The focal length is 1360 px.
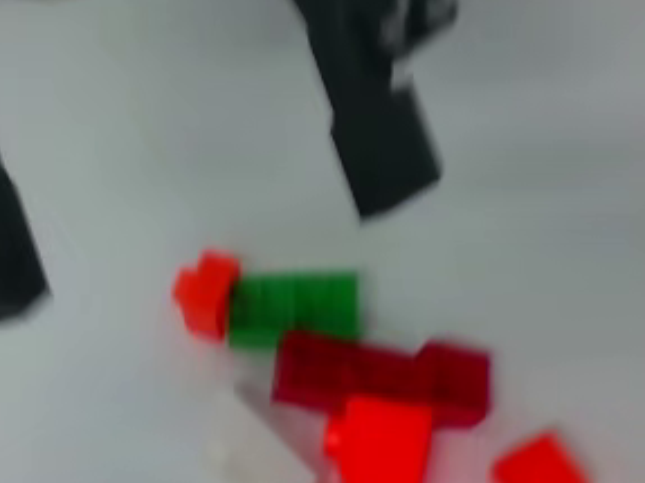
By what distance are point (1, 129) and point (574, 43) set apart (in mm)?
163

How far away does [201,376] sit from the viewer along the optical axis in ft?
1.130

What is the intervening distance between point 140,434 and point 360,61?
0.459ft

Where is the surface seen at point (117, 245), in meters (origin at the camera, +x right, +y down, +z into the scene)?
(-0.055, 0.001, 0.363)

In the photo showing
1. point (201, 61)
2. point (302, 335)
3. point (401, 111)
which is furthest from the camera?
point (201, 61)

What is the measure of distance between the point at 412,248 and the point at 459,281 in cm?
1.5

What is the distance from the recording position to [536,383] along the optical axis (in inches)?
13.40

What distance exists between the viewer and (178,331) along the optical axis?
1.150ft

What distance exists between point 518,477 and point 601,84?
0.119 metres

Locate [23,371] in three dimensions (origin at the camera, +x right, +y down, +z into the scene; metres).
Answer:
(-0.077, 0.034, 0.347)

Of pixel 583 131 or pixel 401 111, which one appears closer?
pixel 401 111

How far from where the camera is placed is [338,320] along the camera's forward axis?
1.120 feet

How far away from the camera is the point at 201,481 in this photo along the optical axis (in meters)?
0.331

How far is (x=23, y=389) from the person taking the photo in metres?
0.345

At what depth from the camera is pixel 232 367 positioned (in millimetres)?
346

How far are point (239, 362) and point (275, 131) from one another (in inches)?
2.75

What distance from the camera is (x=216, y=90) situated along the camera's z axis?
1.263ft

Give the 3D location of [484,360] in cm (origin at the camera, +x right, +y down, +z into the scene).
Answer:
(3.9, 2.9, 33.9)

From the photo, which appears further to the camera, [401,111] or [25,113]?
[25,113]

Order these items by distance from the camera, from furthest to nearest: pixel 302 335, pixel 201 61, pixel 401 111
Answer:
pixel 201 61
pixel 302 335
pixel 401 111

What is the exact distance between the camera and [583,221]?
1.181ft

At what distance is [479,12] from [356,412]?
0.131 m
